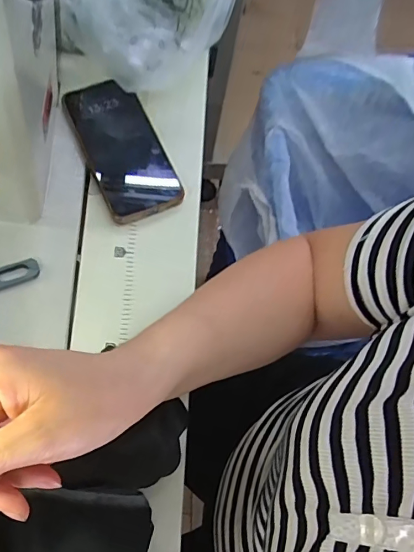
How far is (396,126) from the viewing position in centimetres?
89.4

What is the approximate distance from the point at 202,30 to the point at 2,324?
1.235 feet

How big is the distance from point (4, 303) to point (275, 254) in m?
0.242

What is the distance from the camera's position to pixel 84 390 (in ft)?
0.647

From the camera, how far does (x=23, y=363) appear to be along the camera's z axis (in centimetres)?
19.1

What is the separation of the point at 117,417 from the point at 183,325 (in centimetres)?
7.8

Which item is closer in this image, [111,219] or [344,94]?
[111,219]

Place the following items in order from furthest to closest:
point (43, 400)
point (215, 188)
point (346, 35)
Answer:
point (215, 188), point (346, 35), point (43, 400)

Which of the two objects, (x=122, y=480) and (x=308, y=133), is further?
(x=308, y=133)

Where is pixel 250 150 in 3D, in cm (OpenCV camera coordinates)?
(5.1, -16.9, 79.1)

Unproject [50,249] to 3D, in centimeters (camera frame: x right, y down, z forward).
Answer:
(-15.6, -2.1, 42.9)

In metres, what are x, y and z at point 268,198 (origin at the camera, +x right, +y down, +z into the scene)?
(0.076, -0.090, 0.724)

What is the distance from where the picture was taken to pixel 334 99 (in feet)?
2.882

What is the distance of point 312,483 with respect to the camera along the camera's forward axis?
24.7 centimetres

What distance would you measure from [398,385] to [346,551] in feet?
0.296

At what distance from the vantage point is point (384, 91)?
0.891m

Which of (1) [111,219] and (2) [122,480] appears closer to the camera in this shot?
(2) [122,480]

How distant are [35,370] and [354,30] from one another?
772 millimetres

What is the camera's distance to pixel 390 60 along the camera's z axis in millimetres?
856

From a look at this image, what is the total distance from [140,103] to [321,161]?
0.435 m

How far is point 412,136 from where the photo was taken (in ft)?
2.924

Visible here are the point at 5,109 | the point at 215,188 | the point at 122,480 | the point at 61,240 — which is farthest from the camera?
the point at 215,188

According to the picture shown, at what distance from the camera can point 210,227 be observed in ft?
4.629
